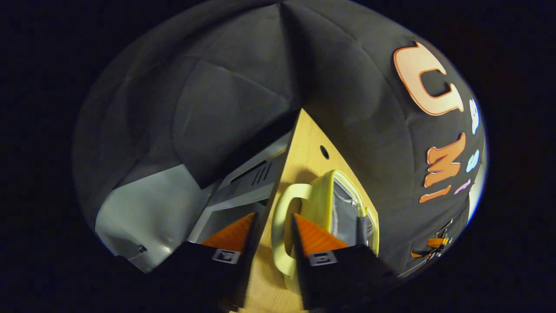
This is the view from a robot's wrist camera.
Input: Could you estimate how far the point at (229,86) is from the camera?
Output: 37.8 cm
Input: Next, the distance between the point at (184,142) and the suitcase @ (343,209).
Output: 66.4 cm
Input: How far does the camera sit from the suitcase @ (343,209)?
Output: 28.2 cm
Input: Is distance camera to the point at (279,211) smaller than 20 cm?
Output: yes
